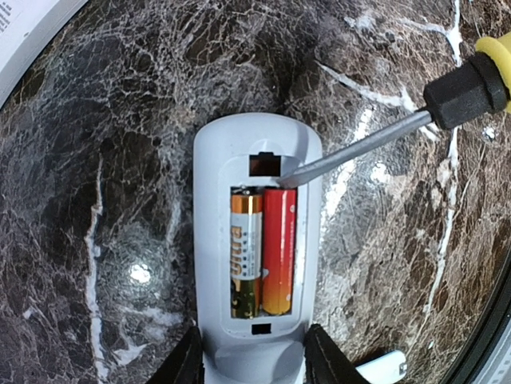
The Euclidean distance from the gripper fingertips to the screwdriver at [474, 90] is 4 in.
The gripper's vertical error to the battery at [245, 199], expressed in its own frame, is 2 in up.
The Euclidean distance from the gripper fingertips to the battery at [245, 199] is 2 in.
